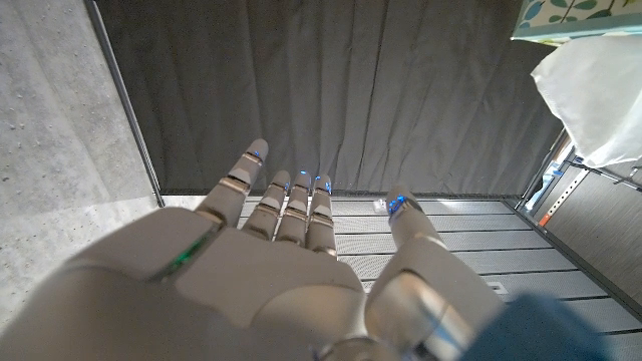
point 154,110 depth:
69 cm
more distant of point 493,240 / the tissue at 592,100:
Point 493,240
depth to point 448,197:
99 cm
foreground pick, point 72,24 vs point 483,81:
Point 72,24
